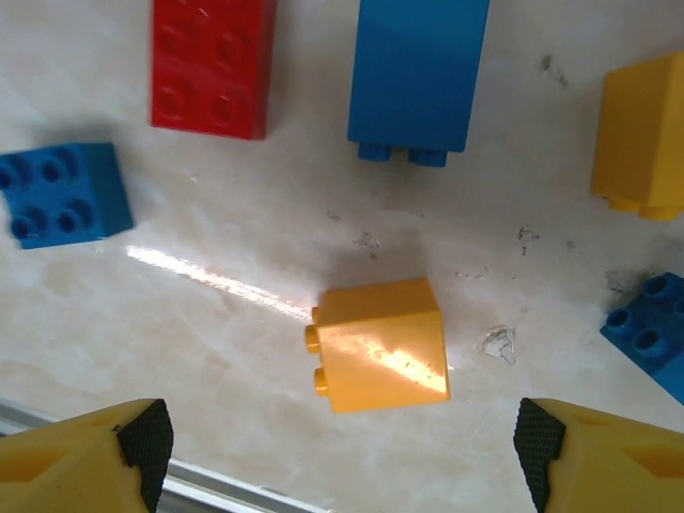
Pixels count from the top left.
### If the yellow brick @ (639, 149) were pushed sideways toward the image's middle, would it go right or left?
Left

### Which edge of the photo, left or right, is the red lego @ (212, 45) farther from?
Right

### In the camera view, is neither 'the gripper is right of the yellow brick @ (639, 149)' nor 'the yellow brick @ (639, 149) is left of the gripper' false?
No

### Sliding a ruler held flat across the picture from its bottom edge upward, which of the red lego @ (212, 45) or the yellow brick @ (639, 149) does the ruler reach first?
The yellow brick

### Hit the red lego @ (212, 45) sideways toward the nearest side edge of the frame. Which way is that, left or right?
Left

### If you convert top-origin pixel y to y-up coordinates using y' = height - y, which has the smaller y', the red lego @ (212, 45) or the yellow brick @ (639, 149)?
The yellow brick

